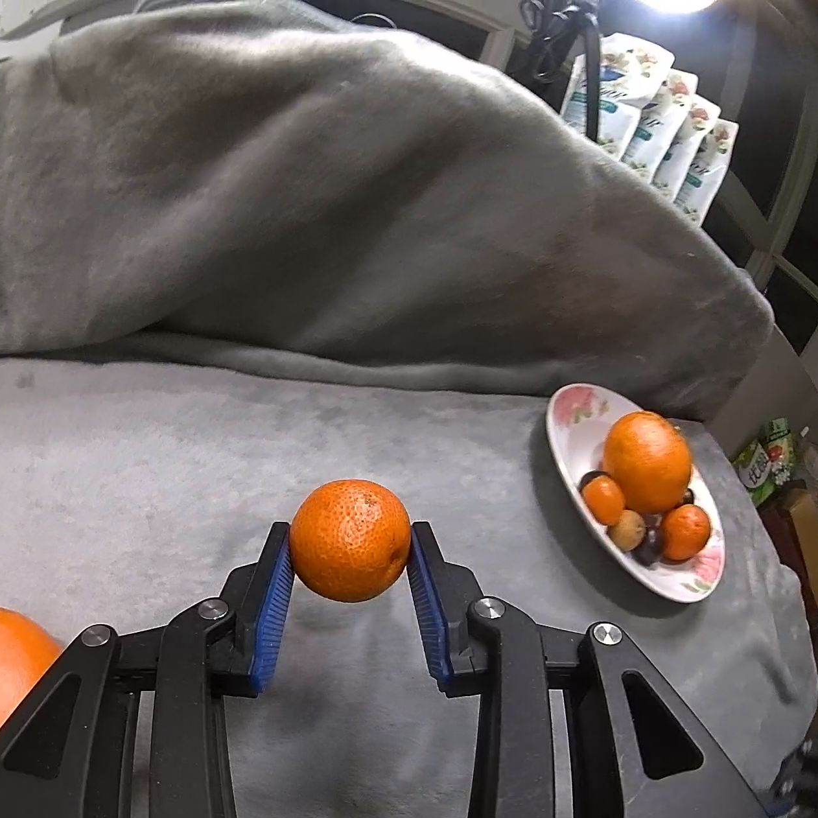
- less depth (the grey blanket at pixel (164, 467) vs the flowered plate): grey blanket
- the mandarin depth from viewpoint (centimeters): 9.8
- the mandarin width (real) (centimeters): 3.3
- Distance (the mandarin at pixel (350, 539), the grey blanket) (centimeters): 11.2
